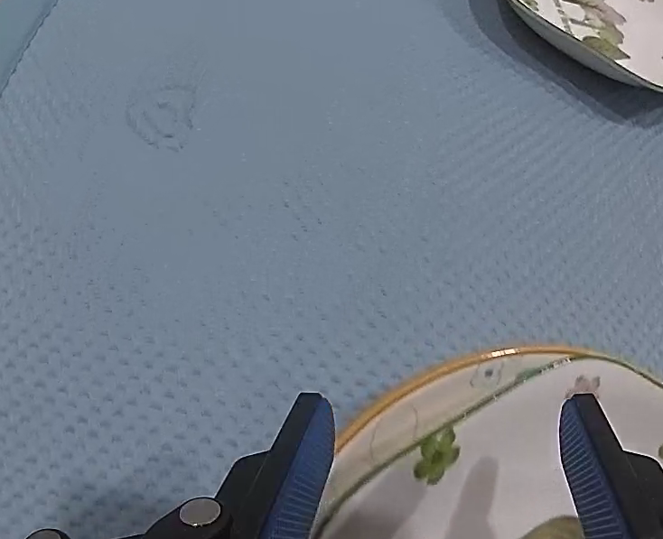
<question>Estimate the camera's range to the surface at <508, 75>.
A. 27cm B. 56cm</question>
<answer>A. 27cm</answer>
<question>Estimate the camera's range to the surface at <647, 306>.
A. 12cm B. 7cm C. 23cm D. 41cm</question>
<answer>C. 23cm</answer>
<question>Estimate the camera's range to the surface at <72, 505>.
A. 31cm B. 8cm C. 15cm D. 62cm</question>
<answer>C. 15cm</answer>
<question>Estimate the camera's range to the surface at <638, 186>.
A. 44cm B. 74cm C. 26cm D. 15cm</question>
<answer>C. 26cm</answer>
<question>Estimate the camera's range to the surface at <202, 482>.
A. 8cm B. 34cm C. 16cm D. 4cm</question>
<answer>C. 16cm</answer>
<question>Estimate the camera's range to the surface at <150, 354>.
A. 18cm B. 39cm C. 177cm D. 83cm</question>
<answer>A. 18cm</answer>
